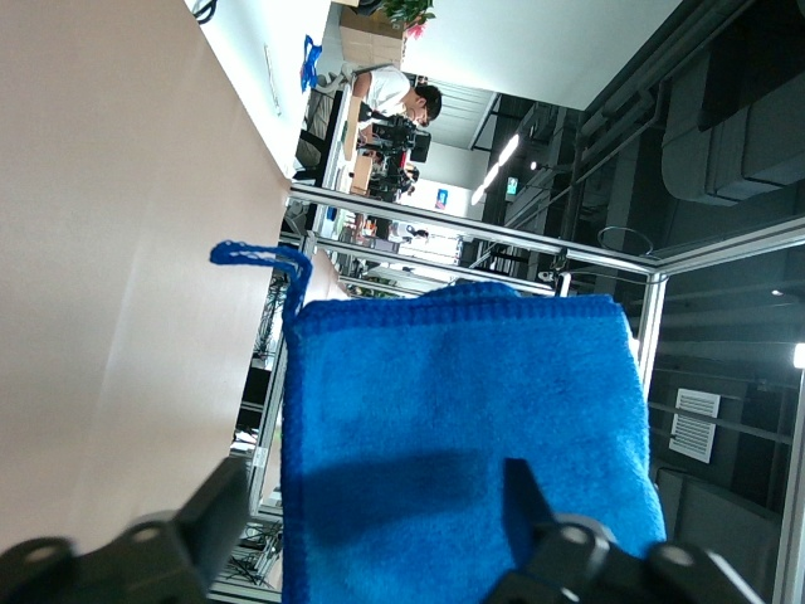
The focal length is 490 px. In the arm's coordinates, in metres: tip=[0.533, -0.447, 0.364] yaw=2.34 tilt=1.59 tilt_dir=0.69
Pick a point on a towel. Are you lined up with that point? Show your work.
Towel: pixel (466, 439)
Going straight down, the gripper lands: left of the image
Error right in the image ≈ 0.030 m
Error up in the image ≈ 0.012 m
Image right, in the arm's axes = (cos(yaw), sin(yaw)) = (cos(2.34), sin(2.34)) = (-0.696, 0.718)
Image up, in the arm's axes = (-sin(yaw), cos(yaw)) = (-0.718, -0.696)
Move = error right · image right + error up · image up = 0.030 · (-0.696, 0.718) + 0.012 · (-0.718, -0.696) = (-0.029, 0.013) m
New position = tip + move = (0.533, -0.447) + (-0.029, 0.013) = (0.504, -0.434) m
Distance to move = √((-0.029)² + 0.013²) = 0.032 m
Lined up (within 0.02 m)? 0.032 ≥ 0.02, so no
